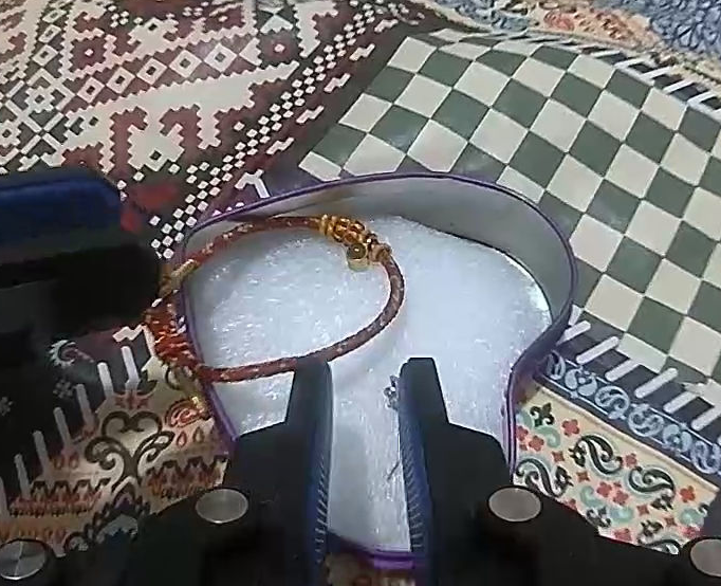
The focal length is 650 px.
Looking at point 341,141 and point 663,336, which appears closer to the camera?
point 663,336

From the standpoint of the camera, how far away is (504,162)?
20.3 centimetres

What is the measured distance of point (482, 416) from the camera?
0.485 feet

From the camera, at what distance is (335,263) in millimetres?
173

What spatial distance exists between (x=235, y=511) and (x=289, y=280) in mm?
95

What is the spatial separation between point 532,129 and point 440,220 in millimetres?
56

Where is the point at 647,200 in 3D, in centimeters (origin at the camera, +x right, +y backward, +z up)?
(9.3, -19.6, 2.8)

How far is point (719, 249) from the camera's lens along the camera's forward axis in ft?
0.61

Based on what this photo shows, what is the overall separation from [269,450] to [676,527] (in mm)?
122

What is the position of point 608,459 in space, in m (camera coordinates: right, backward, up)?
(0.067, -0.167, -0.047)

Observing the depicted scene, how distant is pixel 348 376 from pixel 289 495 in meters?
0.07

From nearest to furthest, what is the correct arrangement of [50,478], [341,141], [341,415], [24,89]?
1. [341,415]
2. [50,478]
3. [341,141]
4. [24,89]

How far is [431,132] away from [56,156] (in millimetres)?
141

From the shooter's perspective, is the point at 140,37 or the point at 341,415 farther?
the point at 140,37

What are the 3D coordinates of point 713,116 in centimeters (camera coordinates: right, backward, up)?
(12.6, -20.2, 5.9)

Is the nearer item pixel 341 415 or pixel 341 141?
pixel 341 415

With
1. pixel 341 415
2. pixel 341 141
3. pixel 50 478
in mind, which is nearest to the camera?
pixel 341 415

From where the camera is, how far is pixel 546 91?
20.7cm

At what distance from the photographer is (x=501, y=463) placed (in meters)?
0.09

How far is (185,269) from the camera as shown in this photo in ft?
0.51

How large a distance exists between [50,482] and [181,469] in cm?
4.4

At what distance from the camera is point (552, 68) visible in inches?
8.34

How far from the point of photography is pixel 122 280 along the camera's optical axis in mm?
102
